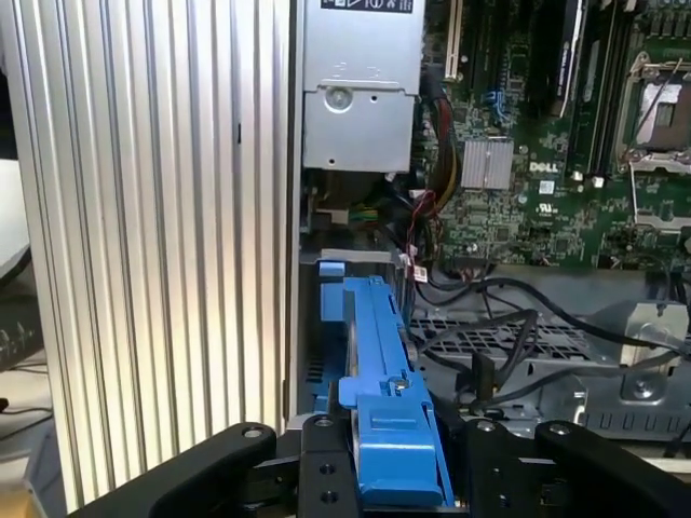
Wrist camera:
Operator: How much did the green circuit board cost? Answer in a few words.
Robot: Can't tell from the photo.
Operator: depth from camera for the point at (454, 360)
Give it in cm.
Robot: 35.7
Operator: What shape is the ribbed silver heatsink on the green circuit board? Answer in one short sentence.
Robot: It looks roughly square from above.
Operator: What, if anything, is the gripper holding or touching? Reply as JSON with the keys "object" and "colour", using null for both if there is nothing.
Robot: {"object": "plastic drive carrier", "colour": "blue"}
Operator: Give me the range from the camera to the spot at (379, 356). Give it in cm.
Robot: 15.0
